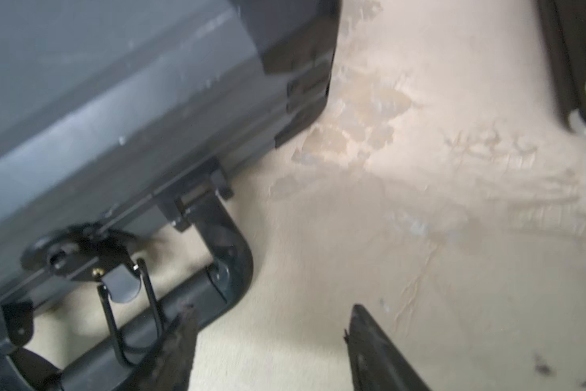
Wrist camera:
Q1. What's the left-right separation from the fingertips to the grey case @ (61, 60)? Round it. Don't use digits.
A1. Left eight centimetres.

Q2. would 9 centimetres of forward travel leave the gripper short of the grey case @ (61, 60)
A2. No.

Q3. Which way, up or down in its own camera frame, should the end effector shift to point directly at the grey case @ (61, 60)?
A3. Up.

